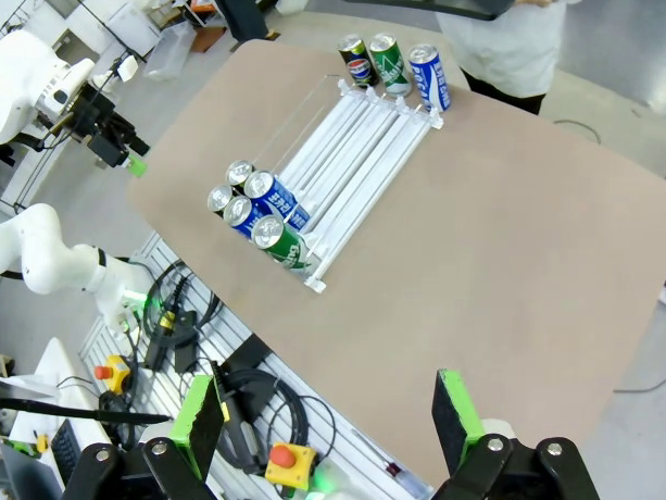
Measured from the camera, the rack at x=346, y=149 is 733 mm away.
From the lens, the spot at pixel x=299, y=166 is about 764 mm away.
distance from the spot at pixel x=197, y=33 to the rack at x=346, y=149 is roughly 3096 mm
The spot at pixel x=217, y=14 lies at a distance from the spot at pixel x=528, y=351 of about 3632 mm.
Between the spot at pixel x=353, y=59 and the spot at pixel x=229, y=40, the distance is 2619 mm.
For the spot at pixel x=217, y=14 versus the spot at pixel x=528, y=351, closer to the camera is the spot at pixel x=528, y=351.
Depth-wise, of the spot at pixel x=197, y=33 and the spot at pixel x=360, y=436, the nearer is the spot at pixel x=360, y=436.
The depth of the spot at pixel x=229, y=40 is 2797 mm.
